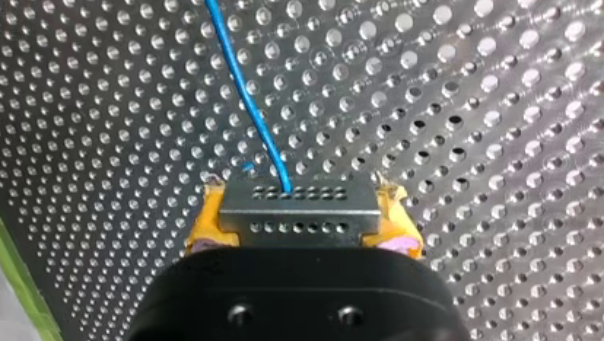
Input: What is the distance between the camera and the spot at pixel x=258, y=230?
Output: Looking through the camera, the spot at pixel x=258, y=230 is about 4.6 inches away.
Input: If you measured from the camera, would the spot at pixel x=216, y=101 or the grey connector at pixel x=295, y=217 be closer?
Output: Out of the spot at pixel x=216, y=101 and the grey connector at pixel x=295, y=217, closest to the camera is the grey connector at pixel x=295, y=217.
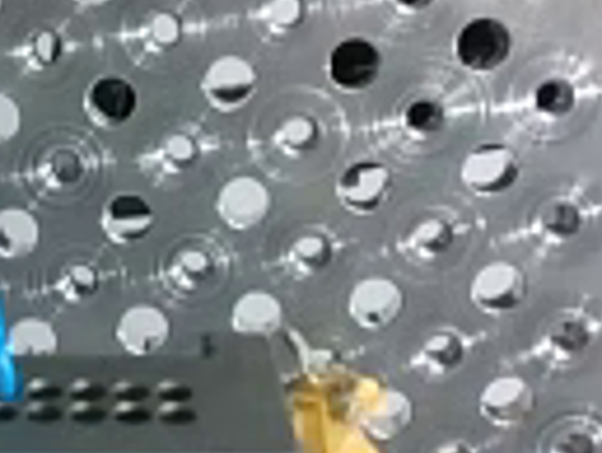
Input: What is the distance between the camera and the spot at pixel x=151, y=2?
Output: Looking through the camera, the spot at pixel x=151, y=2 is about 9.2 inches away.
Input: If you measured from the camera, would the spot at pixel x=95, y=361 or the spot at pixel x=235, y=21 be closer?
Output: Out of the spot at pixel x=95, y=361 and the spot at pixel x=235, y=21, closest to the camera is the spot at pixel x=95, y=361.
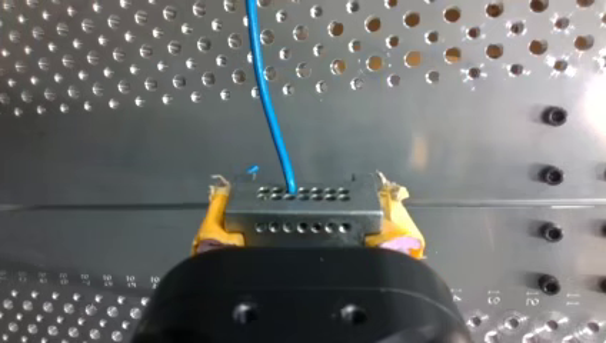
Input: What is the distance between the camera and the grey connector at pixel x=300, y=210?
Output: Looking through the camera, the grey connector at pixel x=300, y=210 is about 4.6 inches away.
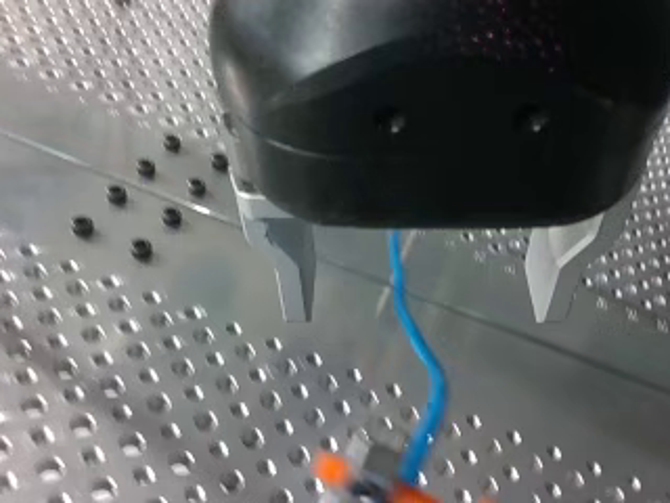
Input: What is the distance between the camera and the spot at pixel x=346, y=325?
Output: Looking through the camera, the spot at pixel x=346, y=325 is about 12.4 inches away.
